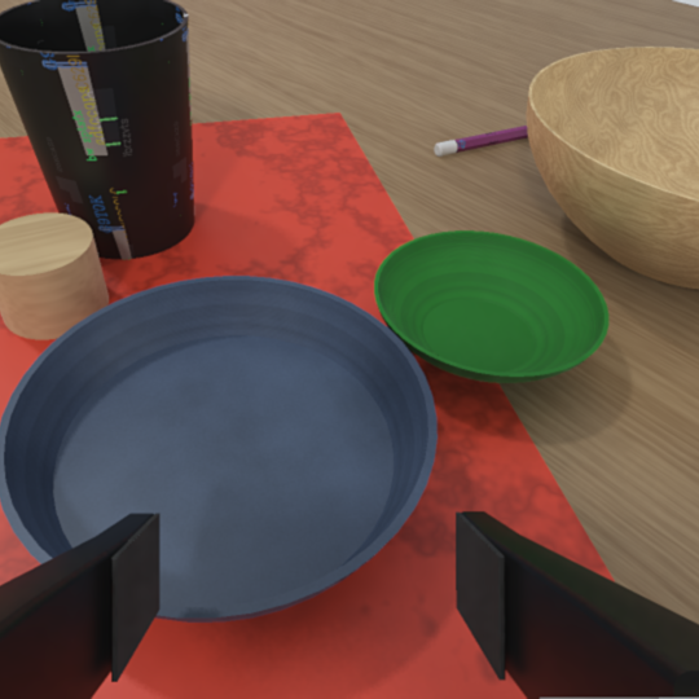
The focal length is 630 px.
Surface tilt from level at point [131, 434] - 0°
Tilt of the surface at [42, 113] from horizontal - 85°
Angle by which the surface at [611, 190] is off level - 79°
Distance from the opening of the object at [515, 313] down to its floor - 2.3cm
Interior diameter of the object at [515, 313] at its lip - 9.5cm
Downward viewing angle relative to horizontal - 43°
